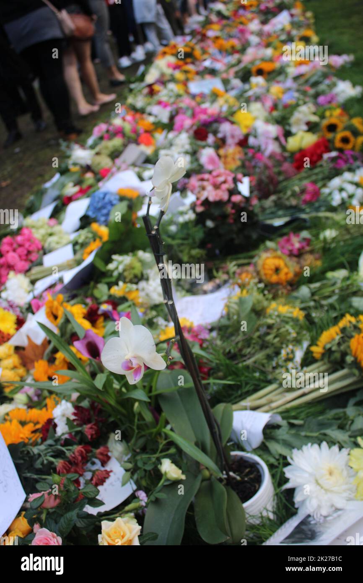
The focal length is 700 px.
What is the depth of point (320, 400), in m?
1.302
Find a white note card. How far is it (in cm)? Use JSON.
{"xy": [112, 489], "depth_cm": 113.9}
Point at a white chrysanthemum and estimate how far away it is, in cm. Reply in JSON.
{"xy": [320, 478], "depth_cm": 109.7}
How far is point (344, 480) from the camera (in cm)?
108.8
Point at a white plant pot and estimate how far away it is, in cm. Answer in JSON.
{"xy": [261, 494], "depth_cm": 111.9}
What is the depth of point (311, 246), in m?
1.679
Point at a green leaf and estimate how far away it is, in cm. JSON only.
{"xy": [183, 409], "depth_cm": 113.6}
